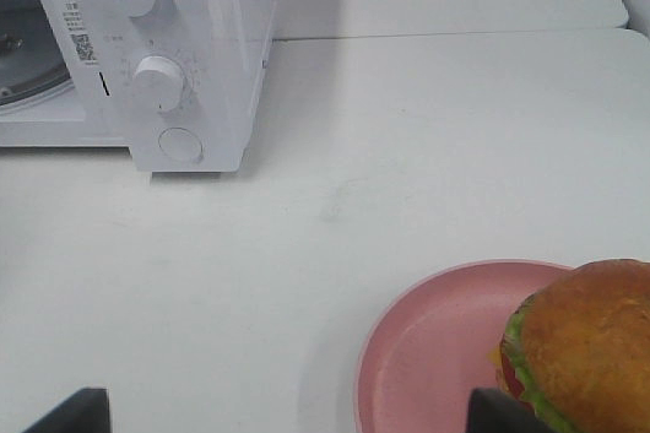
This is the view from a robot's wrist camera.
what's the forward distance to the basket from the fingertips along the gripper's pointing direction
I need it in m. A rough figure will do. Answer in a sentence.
This photo doesn't show any basket.
